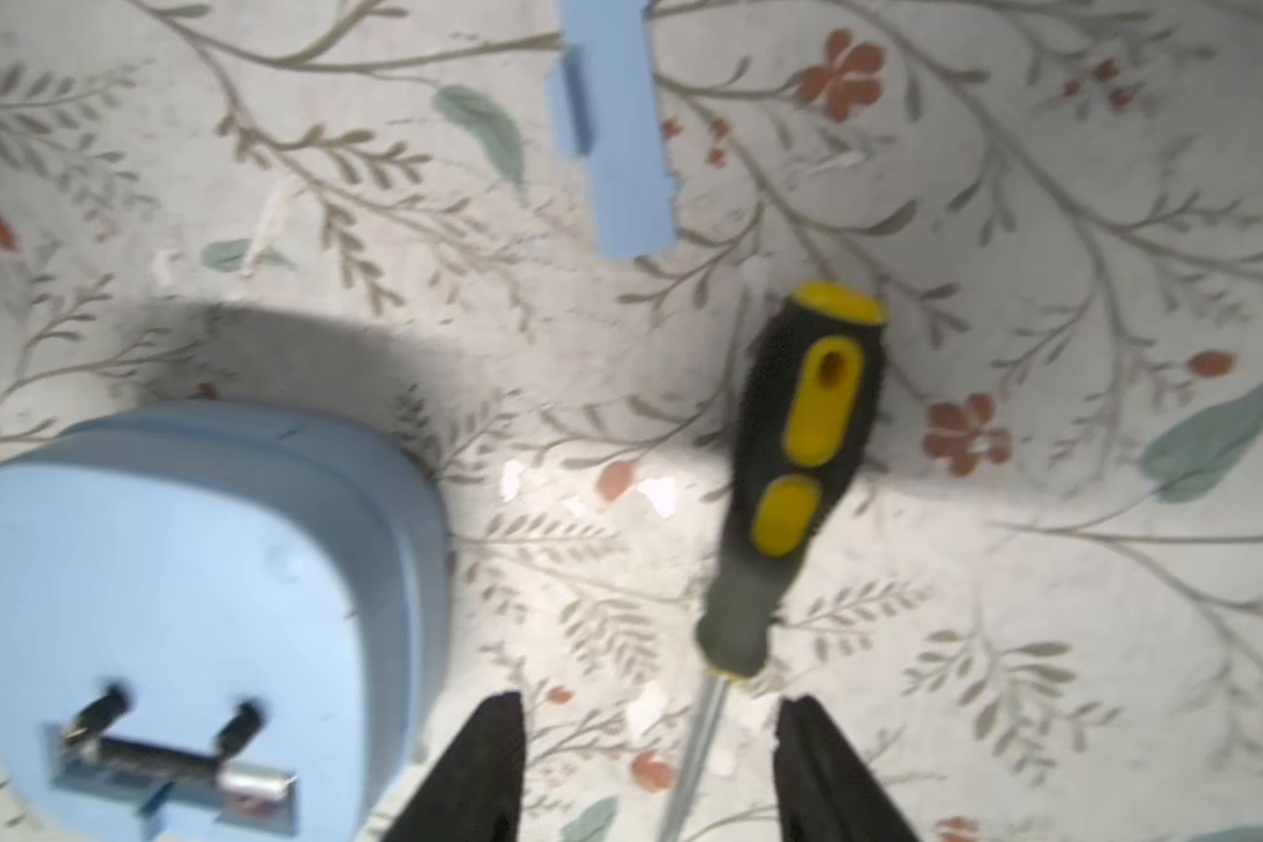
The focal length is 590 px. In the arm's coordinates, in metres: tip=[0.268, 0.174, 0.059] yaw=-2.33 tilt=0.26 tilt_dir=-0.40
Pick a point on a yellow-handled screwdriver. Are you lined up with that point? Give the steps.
Yellow-handled screwdriver: pixel (813, 386)
Spot straight below the gripper: (679, 552)
Gap right in the picture ≈ 0.026 m
Gap up in the picture ≈ 0.047 m
Picture right, in the arm's axes = (cos(yaw), sin(yaw)) = (cos(-2.33), sin(-2.33)) = (-0.688, -0.725)
Picture up, in the arm's axes = (-sin(yaw), cos(yaw)) = (0.725, -0.688)
Move = gap right × picture right + gap up × picture up = 0.026 × (-0.688, -0.725) + 0.047 × (0.725, -0.688) = (0.016, -0.051) m
Goal = tip + move = (0.268, 0.174) + (0.016, -0.051) = (0.284, 0.123) m
Length of the move = √(0.016² + (-0.051)²) = 0.053 m
Lined up (within 0.02 m)? 0.053 ≥ 0.02, so no
